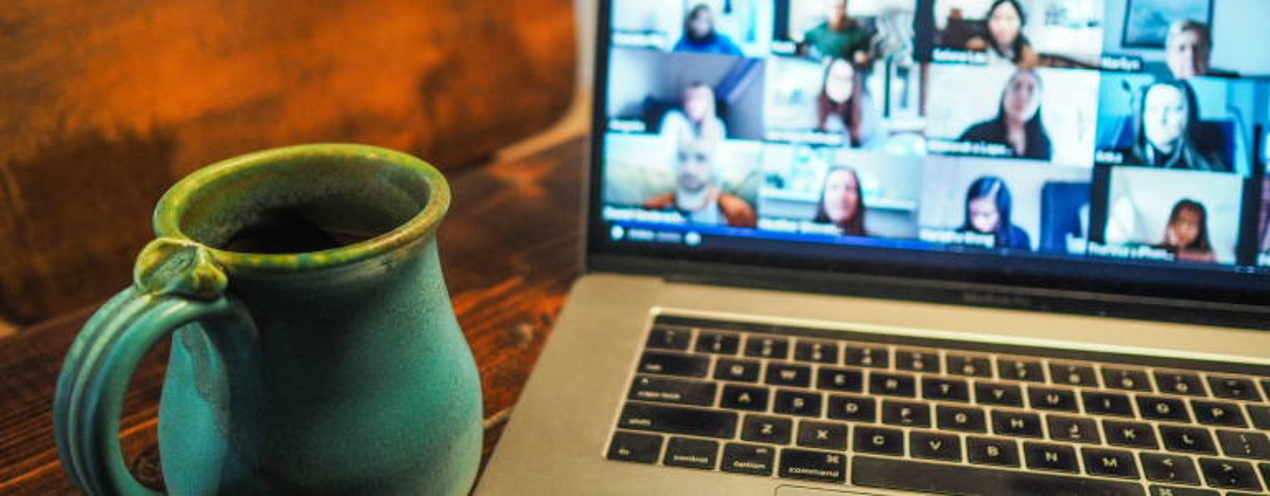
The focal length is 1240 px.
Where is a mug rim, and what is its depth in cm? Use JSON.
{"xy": [326, 257], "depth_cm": 32.4}
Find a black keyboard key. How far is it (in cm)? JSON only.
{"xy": [678, 420], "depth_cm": 43.7}
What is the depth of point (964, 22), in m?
0.489
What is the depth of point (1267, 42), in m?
0.471
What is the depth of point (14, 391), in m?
0.478
